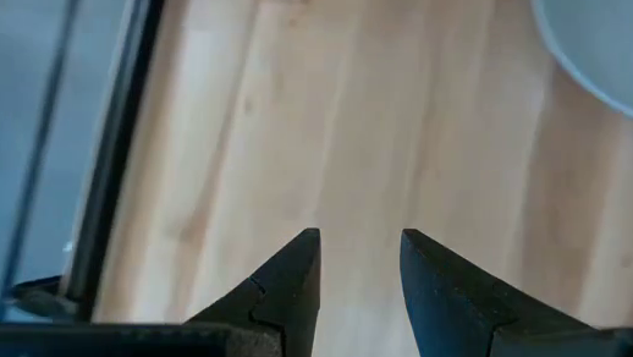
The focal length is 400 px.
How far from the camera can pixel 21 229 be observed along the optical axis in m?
1.610

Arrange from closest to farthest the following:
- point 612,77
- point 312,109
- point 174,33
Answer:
point 612,77, point 312,109, point 174,33

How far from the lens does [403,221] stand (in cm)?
27.2

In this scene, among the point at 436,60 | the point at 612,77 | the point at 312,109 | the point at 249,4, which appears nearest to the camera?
the point at 612,77

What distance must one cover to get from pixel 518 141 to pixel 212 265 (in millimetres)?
245

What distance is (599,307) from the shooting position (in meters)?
0.228

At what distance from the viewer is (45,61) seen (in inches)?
64.71

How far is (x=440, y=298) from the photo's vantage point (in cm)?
7.7

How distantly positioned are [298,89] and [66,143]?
1580mm

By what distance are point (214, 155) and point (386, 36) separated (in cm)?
16.5

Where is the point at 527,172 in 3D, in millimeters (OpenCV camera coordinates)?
(135, -4, 247)

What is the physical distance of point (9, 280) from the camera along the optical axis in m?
1.611

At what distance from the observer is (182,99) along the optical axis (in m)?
0.344

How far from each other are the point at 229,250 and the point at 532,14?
27.6 centimetres

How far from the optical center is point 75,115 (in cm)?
155.8

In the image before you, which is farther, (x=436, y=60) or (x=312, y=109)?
(x=312, y=109)

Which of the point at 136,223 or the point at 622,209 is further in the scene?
the point at 136,223

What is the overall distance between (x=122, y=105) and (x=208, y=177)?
0.346 ft

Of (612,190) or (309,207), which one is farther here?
(309,207)

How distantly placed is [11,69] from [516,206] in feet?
6.908

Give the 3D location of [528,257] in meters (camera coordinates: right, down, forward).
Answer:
(0.133, 0.050, 0.243)

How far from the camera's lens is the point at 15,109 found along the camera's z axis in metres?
1.684

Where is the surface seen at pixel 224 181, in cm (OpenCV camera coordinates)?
(-7.5, 0.2, 32.3)
